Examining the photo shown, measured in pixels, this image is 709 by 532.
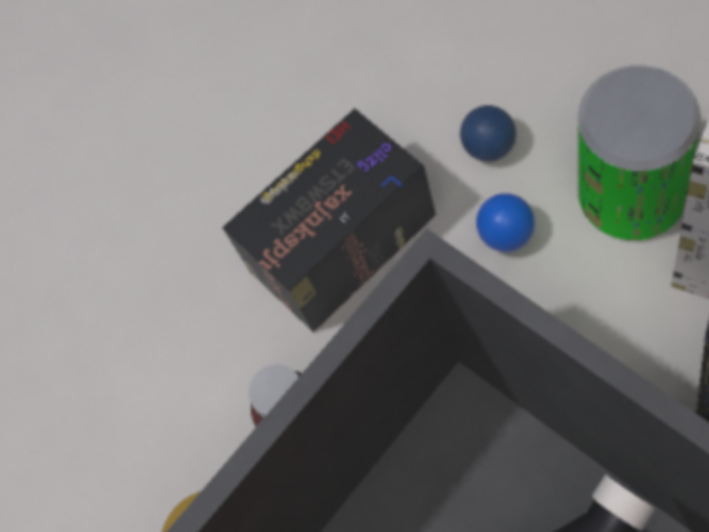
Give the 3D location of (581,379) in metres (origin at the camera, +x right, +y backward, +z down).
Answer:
(0.117, -0.602, 0.058)

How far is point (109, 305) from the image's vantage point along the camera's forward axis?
0.830m

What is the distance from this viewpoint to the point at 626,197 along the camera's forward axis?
0.721 metres

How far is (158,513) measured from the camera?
30.14 inches

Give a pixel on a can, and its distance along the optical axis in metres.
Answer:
[636, 150], 0.687 metres

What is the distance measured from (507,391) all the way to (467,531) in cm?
8.8

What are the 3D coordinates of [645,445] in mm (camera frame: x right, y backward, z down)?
(153, -617, 95)

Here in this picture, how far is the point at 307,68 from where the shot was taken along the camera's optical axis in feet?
2.894

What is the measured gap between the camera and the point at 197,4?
3.029ft

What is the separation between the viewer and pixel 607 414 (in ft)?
2.039

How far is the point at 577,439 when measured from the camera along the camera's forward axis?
28.04 inches

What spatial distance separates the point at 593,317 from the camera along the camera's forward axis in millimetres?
766
